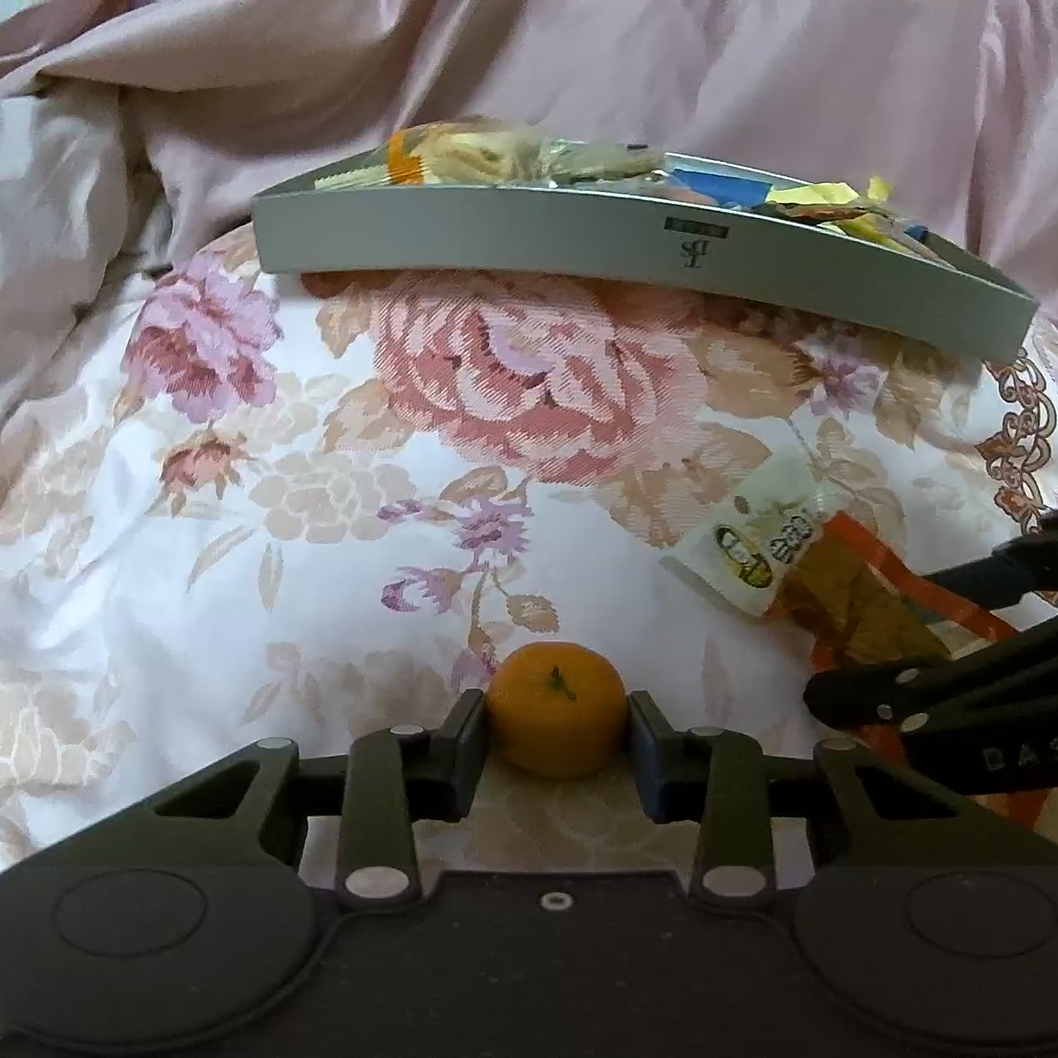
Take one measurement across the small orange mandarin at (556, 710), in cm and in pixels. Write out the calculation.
True size ≈ 3.4 cm
Endpoints: (556, 641), (556, 780)
Size in pixels = 780 - 641 = 139 px
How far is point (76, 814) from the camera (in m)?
0.116
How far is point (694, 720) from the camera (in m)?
0.170
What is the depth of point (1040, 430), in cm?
23.8
